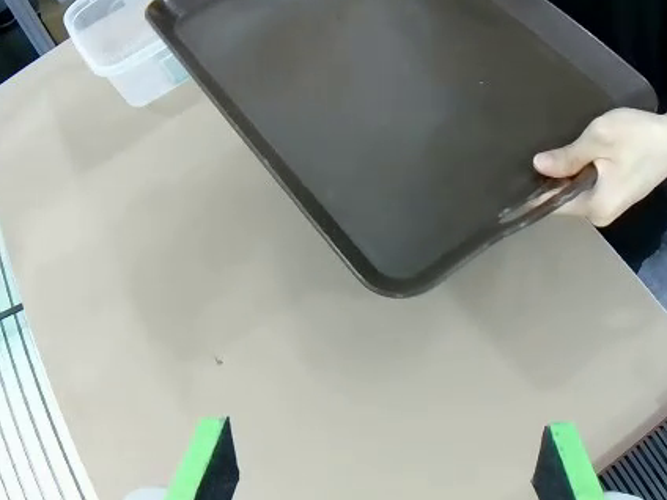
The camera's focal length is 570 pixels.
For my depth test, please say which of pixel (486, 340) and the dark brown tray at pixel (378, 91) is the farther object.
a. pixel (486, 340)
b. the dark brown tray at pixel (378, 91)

a.

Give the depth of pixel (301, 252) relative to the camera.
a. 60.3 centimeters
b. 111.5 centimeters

a.

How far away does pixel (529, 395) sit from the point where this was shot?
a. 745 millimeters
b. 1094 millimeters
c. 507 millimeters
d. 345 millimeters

c.

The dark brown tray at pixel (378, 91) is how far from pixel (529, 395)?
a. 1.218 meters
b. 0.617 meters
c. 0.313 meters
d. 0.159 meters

c.

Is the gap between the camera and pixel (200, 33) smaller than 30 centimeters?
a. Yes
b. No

b.

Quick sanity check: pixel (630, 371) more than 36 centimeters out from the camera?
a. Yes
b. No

a.

